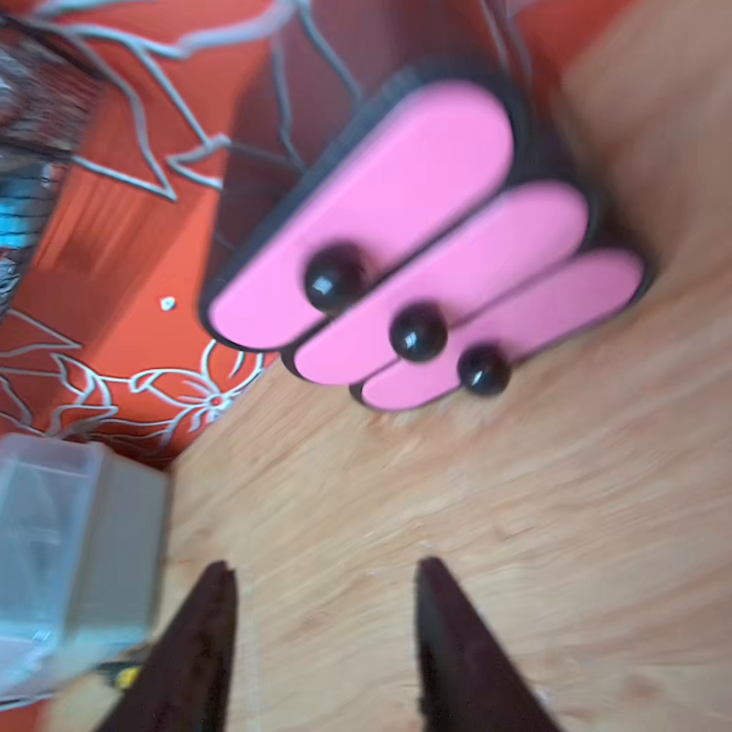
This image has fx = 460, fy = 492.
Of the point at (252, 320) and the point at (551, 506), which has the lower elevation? the point at (551, 506)
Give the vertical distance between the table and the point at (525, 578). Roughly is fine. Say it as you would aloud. zero centimetres
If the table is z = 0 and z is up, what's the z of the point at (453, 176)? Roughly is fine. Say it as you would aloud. fourteen centimetres
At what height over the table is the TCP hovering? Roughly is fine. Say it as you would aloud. eighteen centimetres
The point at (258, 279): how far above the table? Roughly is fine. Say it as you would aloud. seventeen centimetres
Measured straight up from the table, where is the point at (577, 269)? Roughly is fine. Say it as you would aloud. six centimetres
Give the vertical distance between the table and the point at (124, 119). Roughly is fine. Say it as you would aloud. twenty-five centimetres
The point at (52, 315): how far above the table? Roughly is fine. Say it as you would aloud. twenty-two centimetres
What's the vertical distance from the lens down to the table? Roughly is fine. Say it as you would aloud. twenty-five centimetres
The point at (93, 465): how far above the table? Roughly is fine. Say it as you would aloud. eleven centimetres
